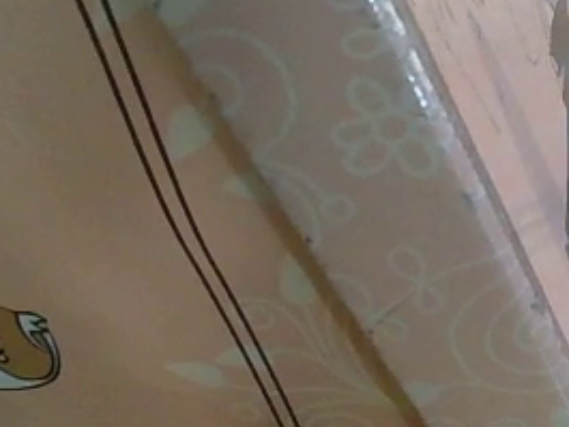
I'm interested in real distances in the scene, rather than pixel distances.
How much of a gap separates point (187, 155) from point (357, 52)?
0.02 metres

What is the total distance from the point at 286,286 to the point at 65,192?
0.80 inches

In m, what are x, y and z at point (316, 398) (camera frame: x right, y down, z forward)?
(0.003, 0.018, 0.083)

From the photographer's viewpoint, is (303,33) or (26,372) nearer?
(303,33)

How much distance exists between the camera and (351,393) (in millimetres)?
81

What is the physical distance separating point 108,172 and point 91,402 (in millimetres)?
33

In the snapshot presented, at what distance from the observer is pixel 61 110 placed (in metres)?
0.07

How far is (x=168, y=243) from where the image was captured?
2.95 inches

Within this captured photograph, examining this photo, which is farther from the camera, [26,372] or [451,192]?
[26,372]

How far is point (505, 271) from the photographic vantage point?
6.7 centimetres

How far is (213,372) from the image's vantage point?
0.09 meters

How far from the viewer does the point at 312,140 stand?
0.06m

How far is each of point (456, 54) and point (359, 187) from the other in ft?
0.05

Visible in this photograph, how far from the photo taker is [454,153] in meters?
0.06

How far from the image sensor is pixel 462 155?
0.06 metres

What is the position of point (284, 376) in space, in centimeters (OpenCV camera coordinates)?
(0.0, 1.6, 8.2)

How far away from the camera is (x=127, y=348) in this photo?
86 millimetres

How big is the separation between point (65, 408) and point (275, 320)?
32 millimetres

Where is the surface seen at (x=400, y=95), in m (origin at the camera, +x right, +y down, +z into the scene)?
(0.008, -0.008, 0.060)

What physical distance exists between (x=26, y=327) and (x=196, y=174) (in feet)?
0.10
